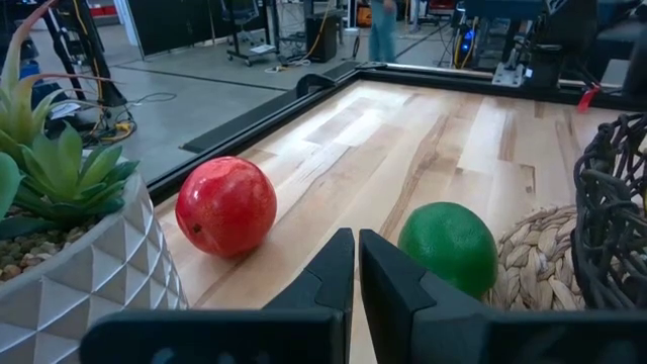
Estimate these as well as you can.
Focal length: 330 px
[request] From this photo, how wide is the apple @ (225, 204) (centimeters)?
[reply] 7.8
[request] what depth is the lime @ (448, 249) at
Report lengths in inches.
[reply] 8.2
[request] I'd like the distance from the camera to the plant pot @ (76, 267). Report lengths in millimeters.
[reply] 137
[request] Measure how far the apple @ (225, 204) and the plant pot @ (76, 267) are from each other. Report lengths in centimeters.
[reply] 11.6
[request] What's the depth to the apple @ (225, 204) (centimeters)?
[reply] 24.8
